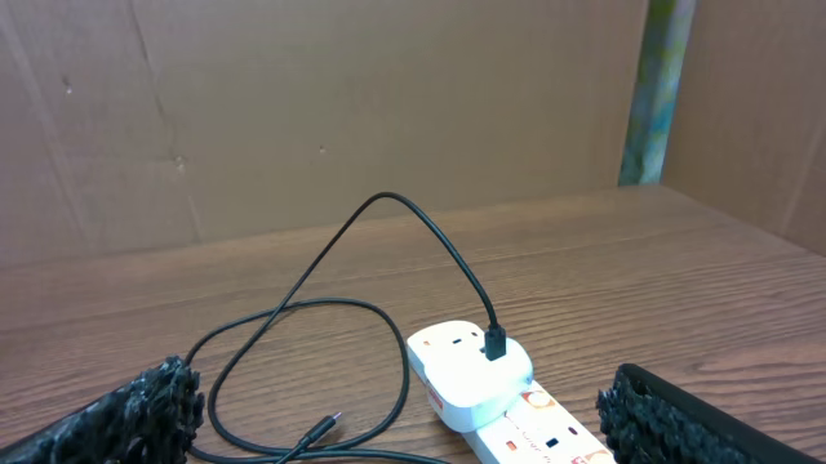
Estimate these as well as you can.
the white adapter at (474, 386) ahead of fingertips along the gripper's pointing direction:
12 centimeters
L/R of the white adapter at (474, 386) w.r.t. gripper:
right
